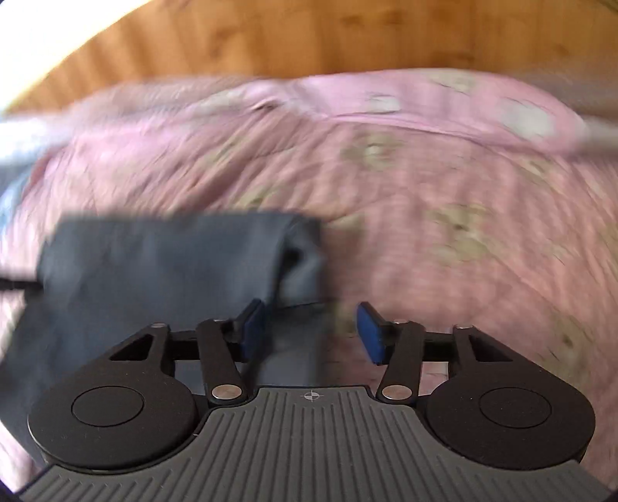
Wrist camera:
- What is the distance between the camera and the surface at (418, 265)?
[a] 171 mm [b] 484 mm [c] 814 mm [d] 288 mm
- a
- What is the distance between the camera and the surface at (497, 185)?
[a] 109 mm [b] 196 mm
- b
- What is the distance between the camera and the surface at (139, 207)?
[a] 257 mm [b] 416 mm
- a
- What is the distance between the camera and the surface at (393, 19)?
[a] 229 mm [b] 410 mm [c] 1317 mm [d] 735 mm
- a
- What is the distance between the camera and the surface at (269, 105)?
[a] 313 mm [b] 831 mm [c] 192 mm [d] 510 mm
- a
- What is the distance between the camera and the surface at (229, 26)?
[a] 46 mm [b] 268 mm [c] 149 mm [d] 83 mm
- b
